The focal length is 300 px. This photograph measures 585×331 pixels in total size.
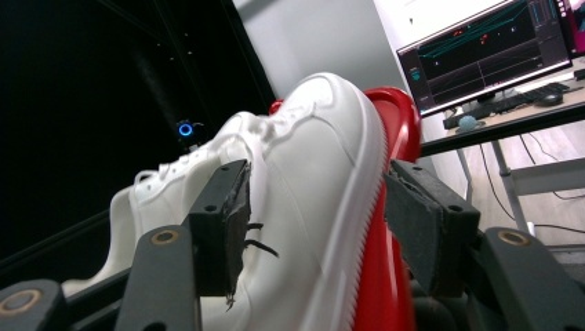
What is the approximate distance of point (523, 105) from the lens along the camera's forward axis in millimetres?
1153

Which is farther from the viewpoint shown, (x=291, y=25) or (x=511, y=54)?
(x=291, y=25)

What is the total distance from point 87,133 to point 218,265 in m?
1.365

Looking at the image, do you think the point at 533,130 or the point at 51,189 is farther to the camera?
the point at 51,189

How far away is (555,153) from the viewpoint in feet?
4.648

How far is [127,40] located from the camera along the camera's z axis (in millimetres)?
1372

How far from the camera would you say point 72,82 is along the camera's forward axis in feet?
3.854

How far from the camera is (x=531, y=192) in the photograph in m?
1.438

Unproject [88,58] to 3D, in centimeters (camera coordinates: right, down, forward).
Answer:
(-84.6, -44.5, 124.1)

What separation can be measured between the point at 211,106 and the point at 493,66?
1.348 m

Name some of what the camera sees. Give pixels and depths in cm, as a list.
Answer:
- monitor (483, 53): 132.2 cm

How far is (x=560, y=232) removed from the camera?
4.849 ft

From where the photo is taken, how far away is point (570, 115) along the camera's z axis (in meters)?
0.764

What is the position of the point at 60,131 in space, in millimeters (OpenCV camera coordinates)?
(-861, -124, 1105)

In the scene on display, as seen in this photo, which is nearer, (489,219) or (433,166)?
(433,166)

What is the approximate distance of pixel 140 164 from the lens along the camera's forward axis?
4.334 feet

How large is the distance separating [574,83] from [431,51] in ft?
1.780

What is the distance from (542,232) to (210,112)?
182.2 centimetres
